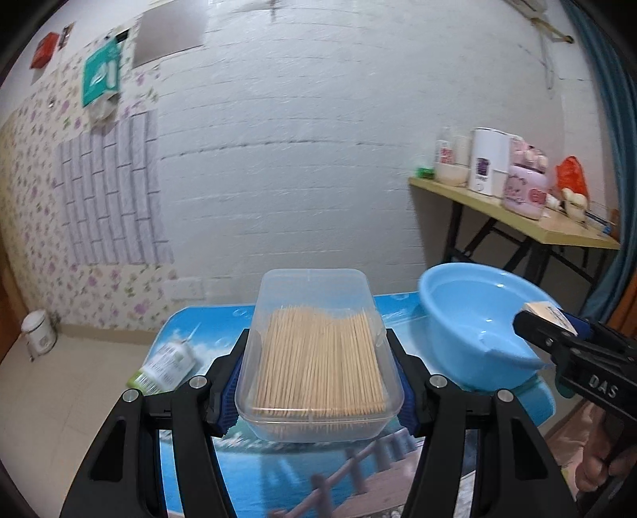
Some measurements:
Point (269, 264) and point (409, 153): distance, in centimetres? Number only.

66

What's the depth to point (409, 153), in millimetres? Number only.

763

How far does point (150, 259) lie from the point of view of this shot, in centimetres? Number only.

82

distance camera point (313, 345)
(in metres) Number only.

0.10

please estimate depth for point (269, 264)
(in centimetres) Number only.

89

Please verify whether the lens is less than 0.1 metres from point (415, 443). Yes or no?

No

